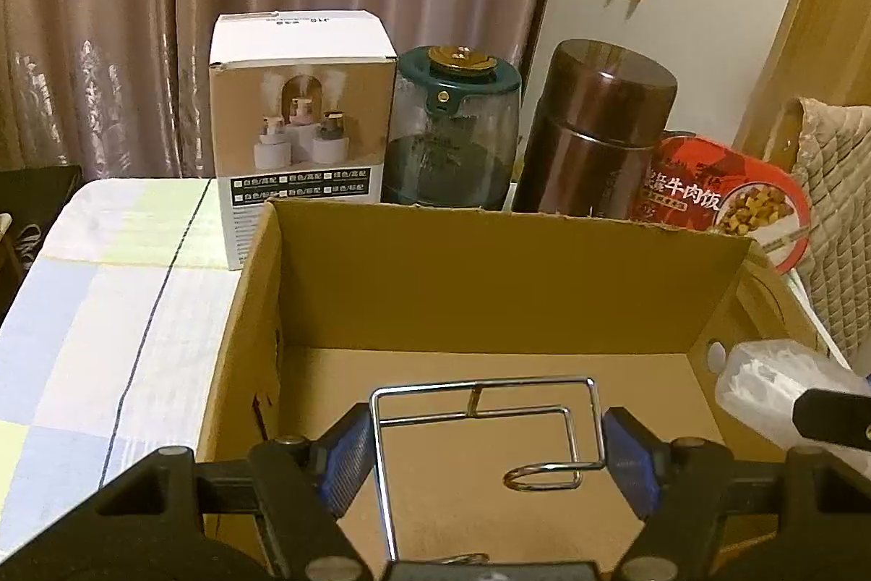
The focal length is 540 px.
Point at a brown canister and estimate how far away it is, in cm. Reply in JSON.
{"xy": [605, 104], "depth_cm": 40.8}
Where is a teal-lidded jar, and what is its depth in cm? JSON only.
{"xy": [456, 98], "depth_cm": 38.9}
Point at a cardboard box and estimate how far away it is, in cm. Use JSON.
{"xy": [299, 69], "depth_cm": 32.7}
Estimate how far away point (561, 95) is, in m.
0.417
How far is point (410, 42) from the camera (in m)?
1.201
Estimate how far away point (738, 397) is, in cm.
21.2
